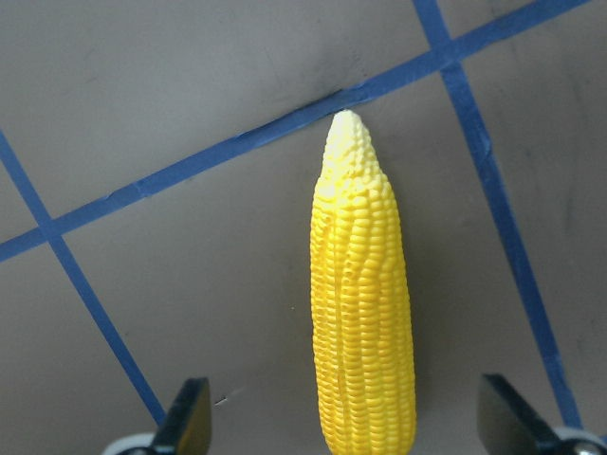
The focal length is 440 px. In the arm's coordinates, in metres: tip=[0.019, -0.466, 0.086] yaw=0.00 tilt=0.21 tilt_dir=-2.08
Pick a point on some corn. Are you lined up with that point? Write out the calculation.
Corn: at (361, 318)
Spot straight below the gripper: (342, 324)
Gap right in the image ≈ 0.008 m
Gap up in the image ≈ 0.004 m
Image right, in the arm's axes = (cos(yaw), sin(yaw)) = (cos(0.00), sin(0.00)) = (1.000, 0.000)
Image up, in the arm's axes = (-sin(yaw), cos(yaw)) = (0.000, 1.000)
Move = gap right · image right + gap up · image up = 0.008 · (1.000, 0.000) + 0.004 · (0.000, 1.000) = (0.008, 0.004) m
Target = tip + move = (0.019, -0.466) + (0.008, 0.004) = (0.027, -0.462) m
Distance to move = √(0.008² + 0.004²) = 0.009 m
Lined up (within 0.02 m)? 0.009 < 0.02, so yes
